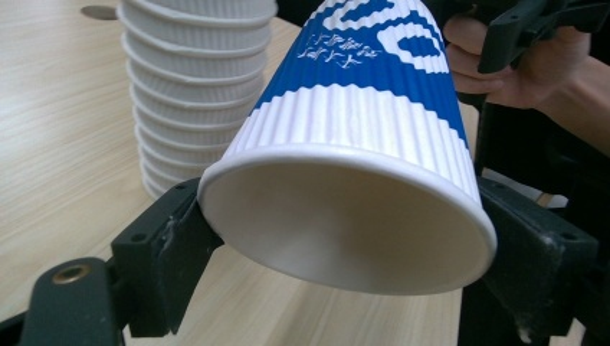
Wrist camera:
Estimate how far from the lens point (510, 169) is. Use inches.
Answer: 49.1 inches
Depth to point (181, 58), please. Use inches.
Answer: 5.9 inches
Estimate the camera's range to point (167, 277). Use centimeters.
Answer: 7.0 centimeters
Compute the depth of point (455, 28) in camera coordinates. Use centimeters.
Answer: 20.7 centimeters
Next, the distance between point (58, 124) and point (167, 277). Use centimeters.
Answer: 26.0 centimeters
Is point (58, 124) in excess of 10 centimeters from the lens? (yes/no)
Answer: yes
